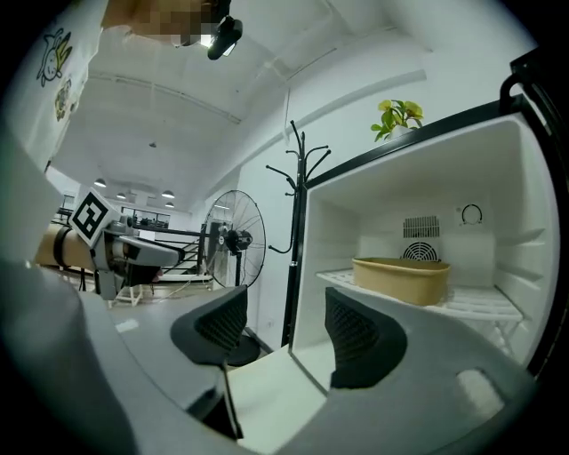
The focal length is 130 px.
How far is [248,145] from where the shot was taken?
5.761 ft

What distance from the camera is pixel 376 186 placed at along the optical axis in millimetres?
221

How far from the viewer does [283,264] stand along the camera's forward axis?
3.268 ft

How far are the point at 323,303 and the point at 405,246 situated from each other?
0.250 metres

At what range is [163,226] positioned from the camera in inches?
140.70

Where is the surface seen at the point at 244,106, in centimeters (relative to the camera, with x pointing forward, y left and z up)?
(199.3, 73.2, 219.0)

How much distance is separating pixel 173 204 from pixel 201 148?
6.860 feet

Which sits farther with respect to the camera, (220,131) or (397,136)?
(220,131)

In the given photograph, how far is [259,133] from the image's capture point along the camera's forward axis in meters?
1.590

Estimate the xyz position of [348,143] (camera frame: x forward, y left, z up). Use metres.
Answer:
(0.741, -0.417, 0.512)

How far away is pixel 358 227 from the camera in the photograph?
0.383 m

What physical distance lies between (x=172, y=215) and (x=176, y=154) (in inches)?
77.61

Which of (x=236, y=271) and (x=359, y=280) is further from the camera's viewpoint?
(x=236, y=271)

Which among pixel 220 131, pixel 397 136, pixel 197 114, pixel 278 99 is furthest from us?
pixel 220 131

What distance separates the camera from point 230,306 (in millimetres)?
71

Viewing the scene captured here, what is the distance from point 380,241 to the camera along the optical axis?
322 mm

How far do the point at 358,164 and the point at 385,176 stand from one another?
50 mm
